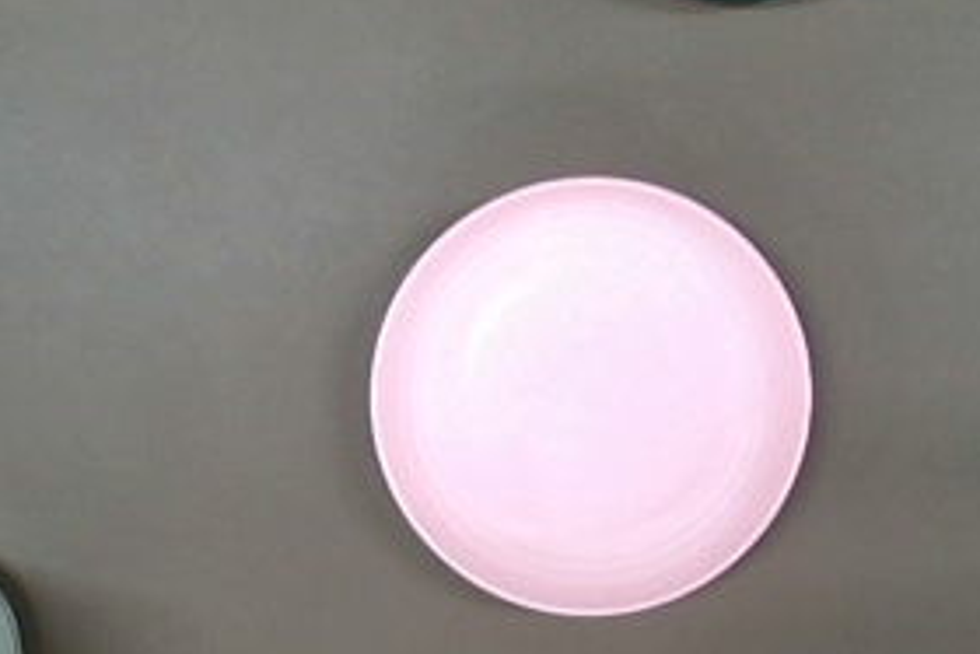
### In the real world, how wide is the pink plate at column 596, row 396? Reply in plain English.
0.203 m, roughly.

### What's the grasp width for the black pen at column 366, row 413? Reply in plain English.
I can't tell, because I don't see any black pen.

